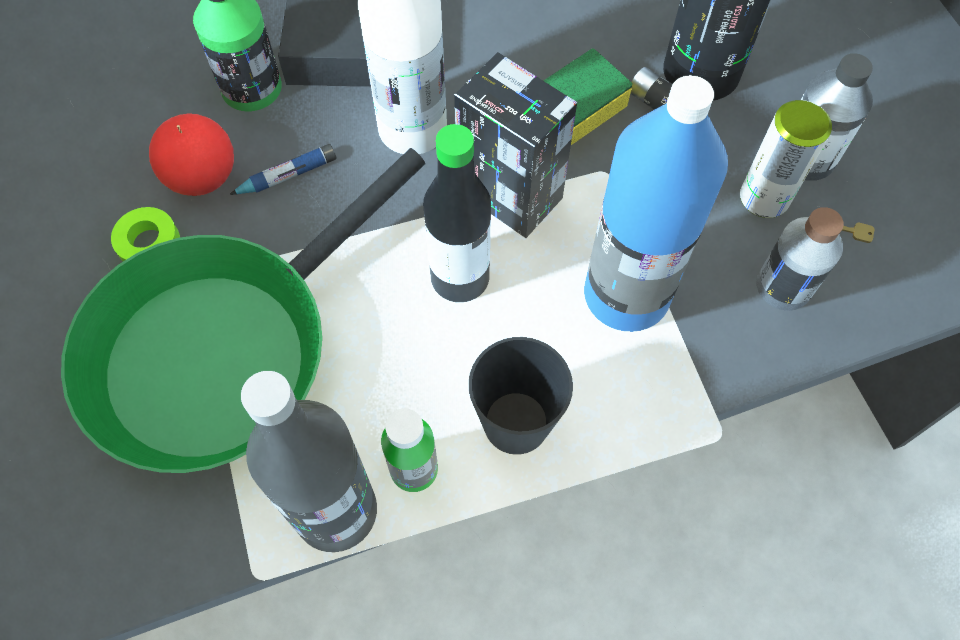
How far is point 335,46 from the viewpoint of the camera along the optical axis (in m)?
1.001

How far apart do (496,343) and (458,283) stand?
11.2 centimetres

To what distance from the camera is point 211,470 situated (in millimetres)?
850

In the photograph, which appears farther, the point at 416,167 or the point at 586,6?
the point at 586,6

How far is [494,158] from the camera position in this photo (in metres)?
0.872

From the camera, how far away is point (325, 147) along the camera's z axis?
0.981 metres

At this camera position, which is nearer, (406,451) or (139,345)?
(406,451)

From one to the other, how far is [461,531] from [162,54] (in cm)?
82.3

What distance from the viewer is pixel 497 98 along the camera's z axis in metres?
0.830

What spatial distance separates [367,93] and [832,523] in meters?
0.991

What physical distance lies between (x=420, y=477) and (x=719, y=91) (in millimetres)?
546

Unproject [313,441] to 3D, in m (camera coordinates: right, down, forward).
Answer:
(-0.113, 0.082, 0.624)

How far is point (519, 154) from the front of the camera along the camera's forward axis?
83.5 cm

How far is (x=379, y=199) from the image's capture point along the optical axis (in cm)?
90.4

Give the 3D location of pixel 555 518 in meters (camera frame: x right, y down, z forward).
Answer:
(0.120, 0.315, 1.462)

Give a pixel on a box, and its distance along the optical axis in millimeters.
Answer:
(517, 140), 820 millimeters

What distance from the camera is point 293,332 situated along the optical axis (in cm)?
90.5

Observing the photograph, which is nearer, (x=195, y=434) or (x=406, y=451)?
(x=406, y=451)

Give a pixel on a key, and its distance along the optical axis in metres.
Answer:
[861,232], 0.954 metres
